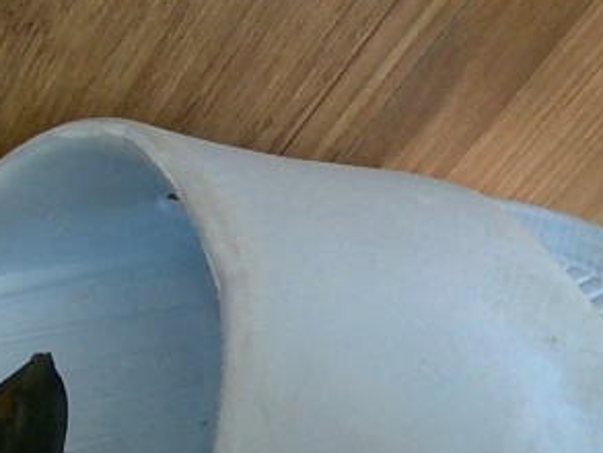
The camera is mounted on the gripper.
Checking point column 27, row 108 against point column 431, row 143, the farther from the camera turns out to be point column 431, row 143.
The range from the camera to point column 499, row 40 is 0.175m.
The range from the camera to point column 268, row 386 is 0.104m.
Looking through the camera, point column 110, row 246 is about 0.151m away.
Point column 272, row 64 sits 0.149m from the camera.
The distance between the lens and point column 420, row 52 is 0.166m.
The direct distance between point column 431, row 143 and point column 499, row 40 works out to 0.027m.
